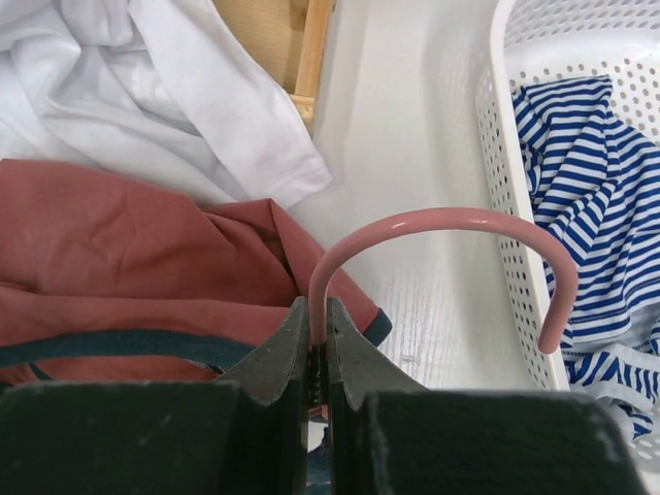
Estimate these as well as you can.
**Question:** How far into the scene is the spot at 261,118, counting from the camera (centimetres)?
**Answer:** ~28.1 cm.

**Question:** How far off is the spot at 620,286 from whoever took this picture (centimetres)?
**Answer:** ~30.3 cm.

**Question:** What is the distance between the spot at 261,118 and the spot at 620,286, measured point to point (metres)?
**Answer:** ~0.295 m.

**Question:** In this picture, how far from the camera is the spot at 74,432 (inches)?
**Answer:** ~1.3 in.

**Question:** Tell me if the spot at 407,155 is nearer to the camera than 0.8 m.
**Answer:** Yes.

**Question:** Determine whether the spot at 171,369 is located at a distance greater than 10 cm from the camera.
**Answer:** Yes.

